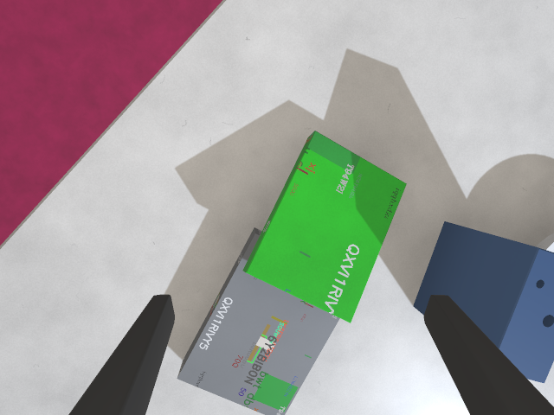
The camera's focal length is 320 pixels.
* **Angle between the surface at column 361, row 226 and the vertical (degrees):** 74
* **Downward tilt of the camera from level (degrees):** 80
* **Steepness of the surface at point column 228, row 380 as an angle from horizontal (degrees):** 0
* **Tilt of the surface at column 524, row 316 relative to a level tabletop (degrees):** 0
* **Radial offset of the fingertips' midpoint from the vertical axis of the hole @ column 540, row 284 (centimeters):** 11.5
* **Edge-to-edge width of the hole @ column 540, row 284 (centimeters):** 0.4
